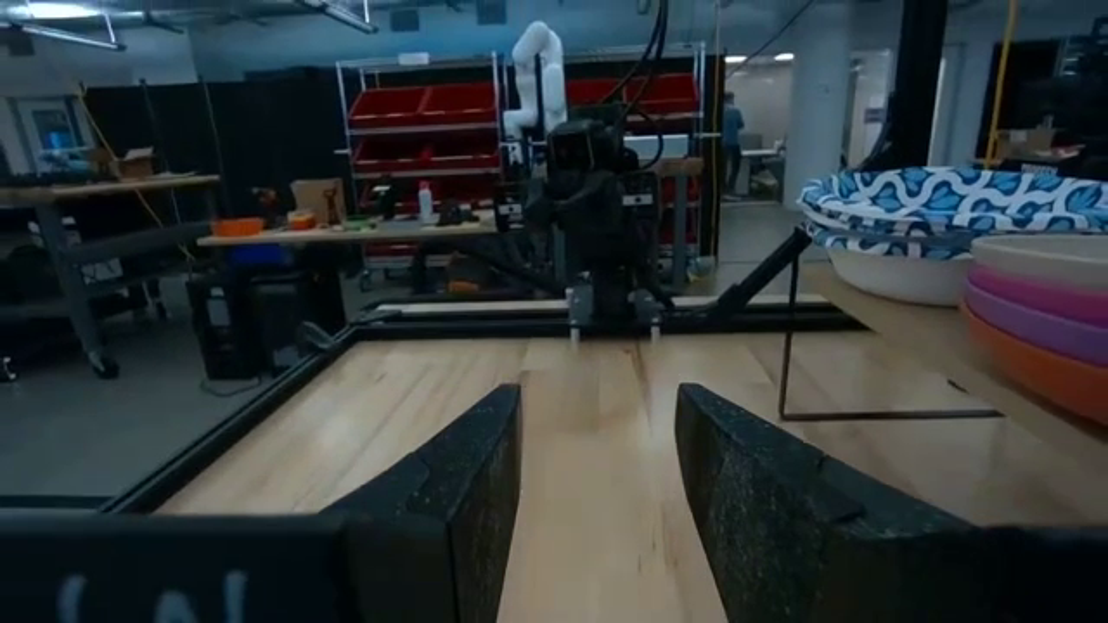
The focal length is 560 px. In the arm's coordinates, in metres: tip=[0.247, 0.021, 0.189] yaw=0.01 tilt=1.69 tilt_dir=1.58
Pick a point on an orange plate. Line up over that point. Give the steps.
Orange plate: pixel (1063, 379)
Spot straight below the gripper: below the picture
Error right in the picture ≈ 0.160 m
Error up in the picture ≈ 0.077 m
Picture right, in the arm's axes = (cos(yaw), sin(yaw)) = (cos(0.01), sin(0.01)) = (1.000, 0.010)
Picture up, in the arm's axes = (-sin(yaw), cos(yaw)) = (-0.010, 1.000)
Move = error right · picture right + error up · picture up = 0.160 · (1.000, 0.010) + 0.077 · (-0.010, 1.000) = (0.159, 0.079) m
New position = tip + move = (0.247, 0.021) + (0.159, 0.079) = (0.406, 0.100) m
Distance to move = √(0.159² + 0.079²) = 0.178 m
Lined up before the move (within 0.02 m)? 0.178 ≥ 0.02, so no
